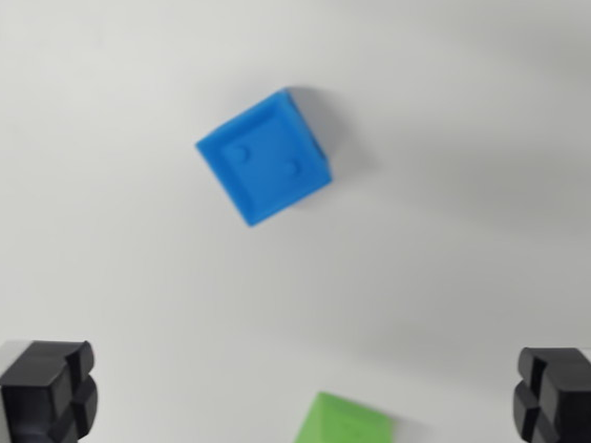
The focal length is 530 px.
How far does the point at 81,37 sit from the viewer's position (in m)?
0.317

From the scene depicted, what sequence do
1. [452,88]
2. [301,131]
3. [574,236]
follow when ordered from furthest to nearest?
[574,236], [452,88], [301,131]

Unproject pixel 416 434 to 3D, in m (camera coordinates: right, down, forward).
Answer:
(0.087, 0.154, 0.384)

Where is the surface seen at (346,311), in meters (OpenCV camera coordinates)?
(0.035, 0.061, 0.360)

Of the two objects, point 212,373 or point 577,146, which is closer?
point 577,146

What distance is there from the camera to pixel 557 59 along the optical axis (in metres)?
0.312

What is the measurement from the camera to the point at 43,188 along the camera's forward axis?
343 mm

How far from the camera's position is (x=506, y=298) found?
0.354 m

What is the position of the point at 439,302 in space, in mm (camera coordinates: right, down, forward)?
(97, 55, 356)

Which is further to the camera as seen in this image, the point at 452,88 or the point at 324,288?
the point at 324,288

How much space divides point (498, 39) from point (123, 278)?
279 millimetres

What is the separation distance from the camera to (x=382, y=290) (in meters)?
0.355

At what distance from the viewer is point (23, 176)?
34.1 cm

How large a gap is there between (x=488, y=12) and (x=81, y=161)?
261mm

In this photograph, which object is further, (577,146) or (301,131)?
(577,146)

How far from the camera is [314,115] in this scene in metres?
0.325

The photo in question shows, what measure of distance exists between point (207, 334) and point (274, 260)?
7.1 cm

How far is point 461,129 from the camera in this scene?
1.065 feet

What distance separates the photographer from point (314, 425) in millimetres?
357

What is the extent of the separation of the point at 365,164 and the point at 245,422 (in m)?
0.204

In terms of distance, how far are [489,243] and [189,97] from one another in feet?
0.694

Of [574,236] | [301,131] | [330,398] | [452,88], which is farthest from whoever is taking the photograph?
[330,398]

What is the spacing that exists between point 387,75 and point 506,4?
78 millimetres
